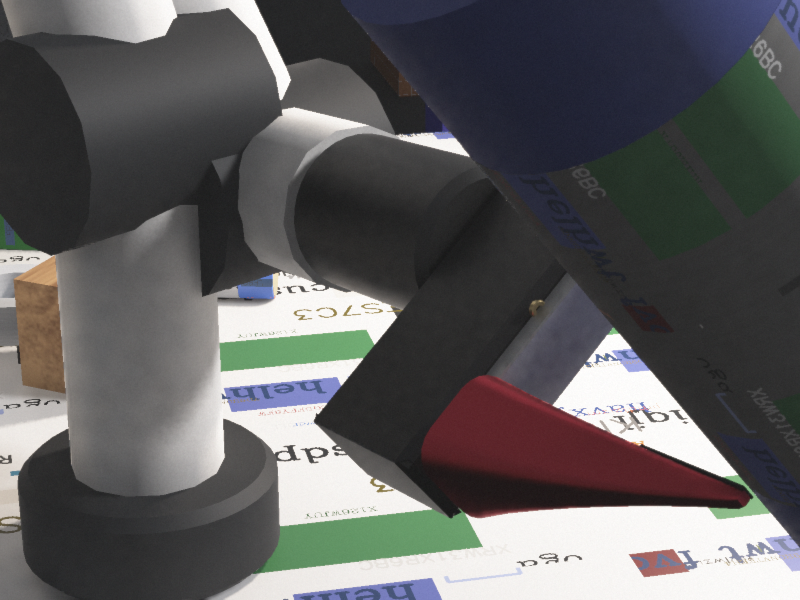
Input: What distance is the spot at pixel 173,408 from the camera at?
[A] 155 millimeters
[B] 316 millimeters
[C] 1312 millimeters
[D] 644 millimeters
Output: D
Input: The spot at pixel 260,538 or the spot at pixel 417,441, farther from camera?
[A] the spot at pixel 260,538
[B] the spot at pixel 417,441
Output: A
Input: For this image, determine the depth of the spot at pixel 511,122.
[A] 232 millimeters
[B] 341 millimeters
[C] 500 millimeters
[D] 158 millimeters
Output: B
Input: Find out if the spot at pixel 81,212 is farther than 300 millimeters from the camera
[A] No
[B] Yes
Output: B
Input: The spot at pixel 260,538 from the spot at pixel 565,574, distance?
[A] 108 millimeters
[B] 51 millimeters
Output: A
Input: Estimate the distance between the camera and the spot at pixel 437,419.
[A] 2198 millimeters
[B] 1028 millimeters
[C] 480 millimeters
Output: C
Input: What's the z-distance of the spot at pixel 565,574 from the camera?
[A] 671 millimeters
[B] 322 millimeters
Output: A
